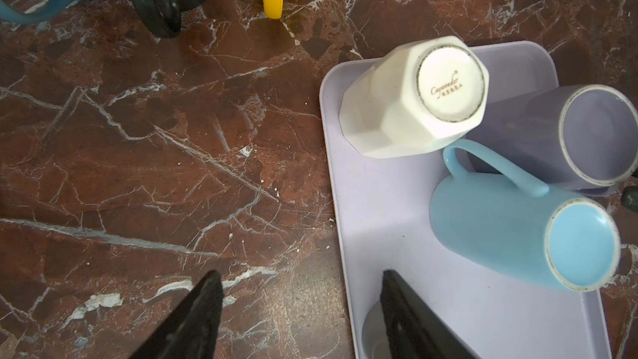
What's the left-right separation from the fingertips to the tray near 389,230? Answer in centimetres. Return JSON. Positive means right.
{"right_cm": 9.4}
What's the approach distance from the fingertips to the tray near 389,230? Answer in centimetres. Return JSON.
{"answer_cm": 13.0}
